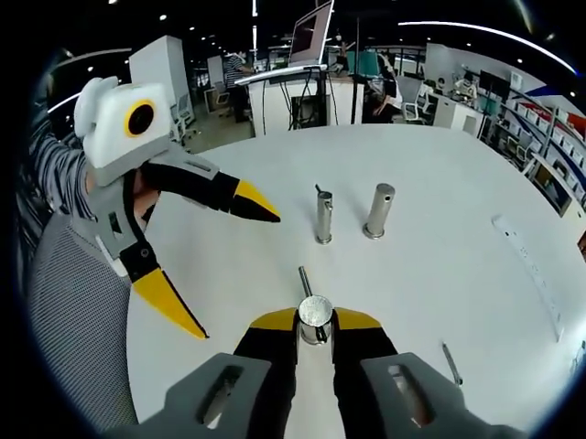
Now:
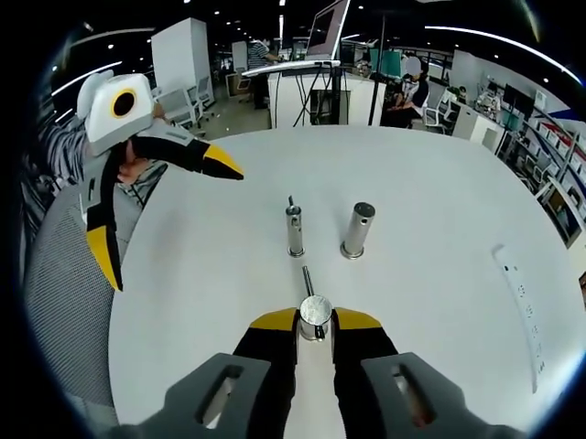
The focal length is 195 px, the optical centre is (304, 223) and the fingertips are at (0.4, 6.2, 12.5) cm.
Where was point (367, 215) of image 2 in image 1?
[389, 193]
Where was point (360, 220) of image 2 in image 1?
[383, 199]
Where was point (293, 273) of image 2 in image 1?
[322, 261]
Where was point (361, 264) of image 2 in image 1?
[383, 243]
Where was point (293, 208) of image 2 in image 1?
[323, 193]
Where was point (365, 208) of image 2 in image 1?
[386, 188]
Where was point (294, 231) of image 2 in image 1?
[326, 215]
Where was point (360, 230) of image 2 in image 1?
[382, 210]
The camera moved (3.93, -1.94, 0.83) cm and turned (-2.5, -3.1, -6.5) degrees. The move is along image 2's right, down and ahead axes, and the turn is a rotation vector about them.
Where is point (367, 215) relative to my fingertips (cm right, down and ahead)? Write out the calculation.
In image 1: (389, 193)
Lens distortion: too large to triangulate
Estimated depth ≈ 16.0 cm
Right of the camera ≈ 5.4 cm
Down from the camera ≈ -0.7 cm
From the fingertips = (right, down, depth) - fingertips = (5.4, -0.7, 16.0) - (0.4, 6.2, 12.5) = (5.0, -6.9, 3.5) cm
Between the fingers? no
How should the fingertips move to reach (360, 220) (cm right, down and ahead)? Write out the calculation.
In image 1: (383, 199)
Lens distortion: too large to triangulate
Estimated depth ≈ 16.4 cm
Right of the camera = (x - centre x) * depth / focal length = (360 - 304) * 16.4 / 195 = 4.7 cm
Down from the camera = (y - centre y) * depth / focal length = (220 - 223) * 16.4 / 195 = -0.3 cm
From the fingertips = (right, down, depth) - fingertips = (4.7, -0.3, 16.4) - (0.4, 6.2, 12.5) = (4.3, -6.5, 3.9) cm
Between the fingers? no
